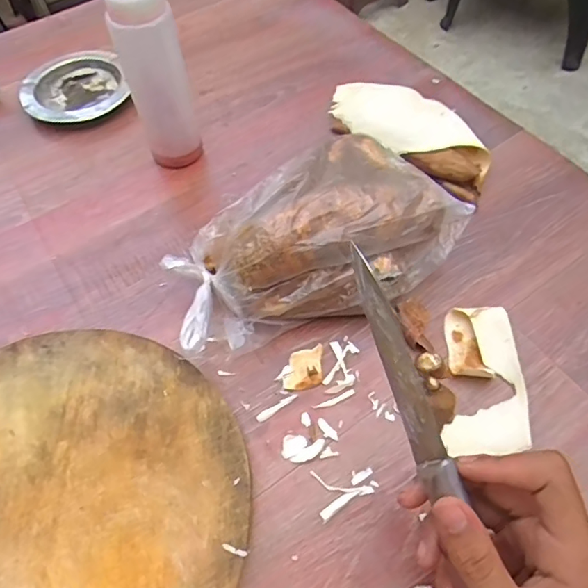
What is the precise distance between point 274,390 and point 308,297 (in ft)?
0.23

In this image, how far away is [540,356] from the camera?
1.191 feet

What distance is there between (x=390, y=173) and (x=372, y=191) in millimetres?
27

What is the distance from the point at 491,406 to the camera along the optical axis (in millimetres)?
343

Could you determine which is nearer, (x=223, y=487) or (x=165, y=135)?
(x=223, y=487)

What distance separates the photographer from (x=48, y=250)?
0.42 m

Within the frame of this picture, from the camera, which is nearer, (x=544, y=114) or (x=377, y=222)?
(x=377, y=222)

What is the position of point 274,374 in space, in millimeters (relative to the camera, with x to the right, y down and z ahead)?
(-14, 58, 360)

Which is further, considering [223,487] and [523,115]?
[523,115]

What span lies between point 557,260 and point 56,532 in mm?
406

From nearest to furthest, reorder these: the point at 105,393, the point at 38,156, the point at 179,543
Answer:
the point at 179,543, the point at 105,393, the point at 38,156

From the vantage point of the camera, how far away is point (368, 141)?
399mm

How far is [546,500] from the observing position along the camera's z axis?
0.23m

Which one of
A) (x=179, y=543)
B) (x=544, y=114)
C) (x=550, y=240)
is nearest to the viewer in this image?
(x=179, y=543)

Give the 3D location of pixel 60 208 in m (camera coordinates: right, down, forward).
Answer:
(-0.207, -0.075, 0.441)

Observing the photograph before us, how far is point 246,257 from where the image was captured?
33.9 cm

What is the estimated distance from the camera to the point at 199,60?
55.1 cm

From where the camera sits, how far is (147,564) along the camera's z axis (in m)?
0.28

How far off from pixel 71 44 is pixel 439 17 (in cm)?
151.3

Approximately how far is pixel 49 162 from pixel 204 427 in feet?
1.02

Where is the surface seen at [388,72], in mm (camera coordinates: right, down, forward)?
(101, -236, 530)

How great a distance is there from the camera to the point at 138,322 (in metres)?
0.38

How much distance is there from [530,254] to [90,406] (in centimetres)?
35.6
